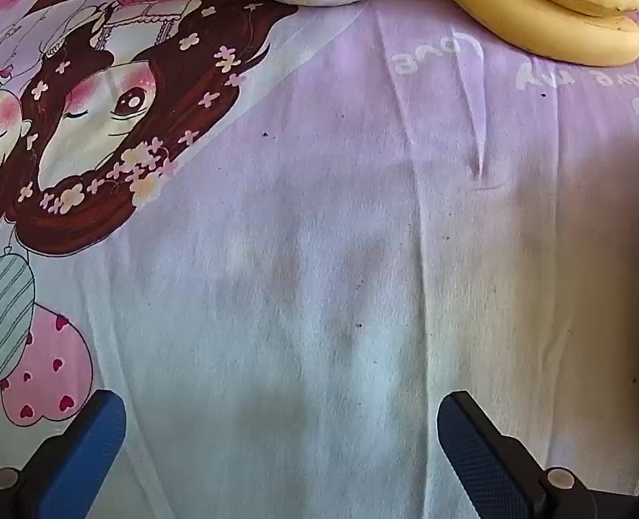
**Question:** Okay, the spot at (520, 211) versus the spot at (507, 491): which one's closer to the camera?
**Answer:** spot at (507, 491)

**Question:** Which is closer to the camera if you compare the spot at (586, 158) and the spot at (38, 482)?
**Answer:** spot at (38, 482)

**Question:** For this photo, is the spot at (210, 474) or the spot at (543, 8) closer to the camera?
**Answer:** spot at (210, 474)

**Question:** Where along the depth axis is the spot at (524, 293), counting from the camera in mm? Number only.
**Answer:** 153

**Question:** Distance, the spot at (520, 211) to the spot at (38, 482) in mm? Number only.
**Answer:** 193

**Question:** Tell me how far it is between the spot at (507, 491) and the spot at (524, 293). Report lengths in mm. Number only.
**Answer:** 102

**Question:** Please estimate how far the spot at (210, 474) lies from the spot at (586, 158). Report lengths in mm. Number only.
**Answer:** 229

